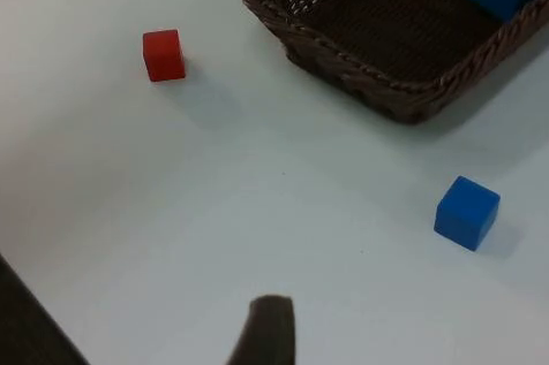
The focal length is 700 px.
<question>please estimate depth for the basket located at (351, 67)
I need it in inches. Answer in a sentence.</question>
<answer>The camera is separated from the basket located at (351, 67) by 19.4in.</answer>
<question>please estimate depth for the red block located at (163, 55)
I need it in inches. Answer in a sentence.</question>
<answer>The camera is separated from the red block located at (163, 55) by 22.5in.</answer>
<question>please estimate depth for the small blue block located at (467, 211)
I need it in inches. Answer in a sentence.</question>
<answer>The camera is separated from the small blue block located at (467, 211) by 17.4in.</answer>
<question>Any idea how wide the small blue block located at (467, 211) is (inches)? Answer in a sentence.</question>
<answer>The span of the small blue block located at (467, 211) from edge to edge is 1.4in.</answer>
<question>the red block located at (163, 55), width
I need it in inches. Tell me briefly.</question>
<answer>The width of the red block located at (163, 55) is 1.2in.</answer>
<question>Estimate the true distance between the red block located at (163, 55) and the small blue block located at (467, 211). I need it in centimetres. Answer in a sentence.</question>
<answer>Between the red block located at (163, 55) and the small blue block located at (467, 211), the distance is 27.2cm.</answer>
